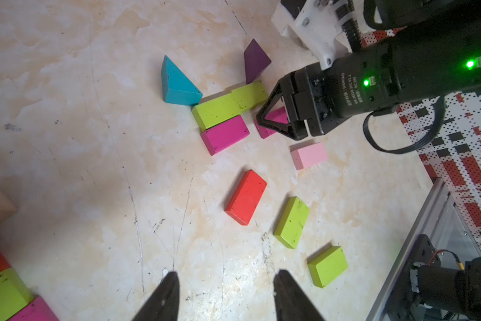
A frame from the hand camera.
The left/right displacement of the red wooden block at (240, 208) relative to the tool tip is 1.6 cm to the right.
